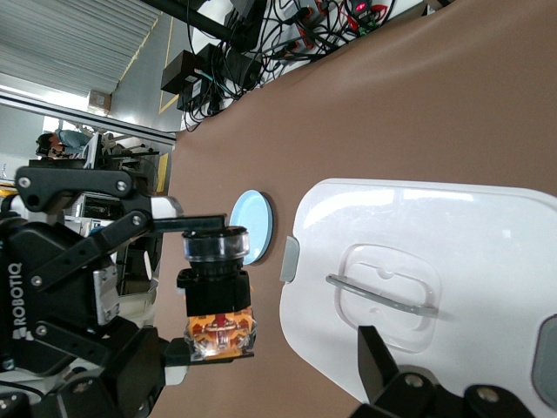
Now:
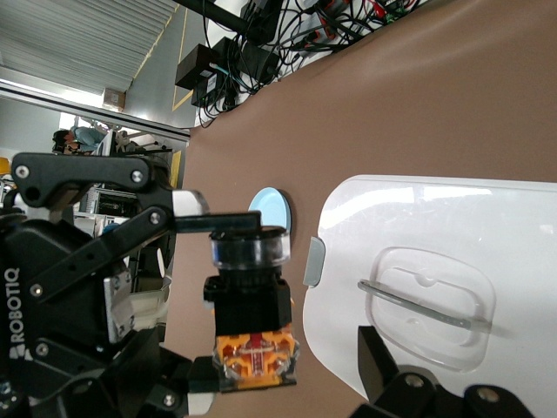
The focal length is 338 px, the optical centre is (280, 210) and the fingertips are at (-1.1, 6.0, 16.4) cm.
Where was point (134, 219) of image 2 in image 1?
[118, 222]
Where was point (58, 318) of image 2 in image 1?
[55, 304]
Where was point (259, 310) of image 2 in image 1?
[223, 295]
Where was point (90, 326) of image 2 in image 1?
[82, 311]
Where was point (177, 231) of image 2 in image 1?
[156, 231]
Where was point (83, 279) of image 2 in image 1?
[75, 271]
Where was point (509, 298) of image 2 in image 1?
[453, 286]
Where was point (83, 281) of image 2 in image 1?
[75, 273]
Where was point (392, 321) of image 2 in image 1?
[357, 311]
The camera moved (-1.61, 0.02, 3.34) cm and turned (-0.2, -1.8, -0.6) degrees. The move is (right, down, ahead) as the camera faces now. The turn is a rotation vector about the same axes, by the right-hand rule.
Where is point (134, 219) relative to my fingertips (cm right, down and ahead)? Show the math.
Same point in image 1: (118, 222)
Lens distortion: small
With the camera's turn undone = (118, 222) rotated by (0.2, 1.8, 0.6) degrees = (131, 219)
Shift in x = 131 - 134 = -3 px, too small to triangulate
Depth by eye ≈ 14.5 cm
Right of the camera = (x - centre x) × depth / focal length = (134 - 280) × 14.5 / 338 = -6.3 cm
Down from the camera = (y - centre y) × depth / focal length = (219 - 210) × 14.5 / 338 = 0.4 cm
Offset = (right, down, depth) - fingertips = (-6.3, 0.4, 14.5) - (-1.1, 6.0, 16.4) = (-5.2, -5.6, -1.9) cm
Between the fingers? no
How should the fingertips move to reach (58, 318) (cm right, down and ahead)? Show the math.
Same point in image 1: (55, 304)
Lens distortion: small
With the camera's turn undone = (55, 304) rotated by (0.2, 1.8, 0.6) degrees = (69, 299)
Shift in y = 299 - 318 = -19 px
Pixels from centre = 299 - 210 = 89 px
Depth = (focal length × move down - pixels from centre × move ahead) / shift = (338 × 0.02 - 89 × 3.34) / (-19) = (6.76 - 297.26) / (-19) = -290.5 / (-19) = 15.3 cm
Right of the camera ≈ -10.2 cm
Down from the camera ≈ 5.0 cm
Offset = (right, down, depth) - fingertips = (-10.2, 5.0, 15.3) - (-1.1, 6.0, 16.4) = (-9.1, -1.0, -1.1) cm
Between the fingers? no
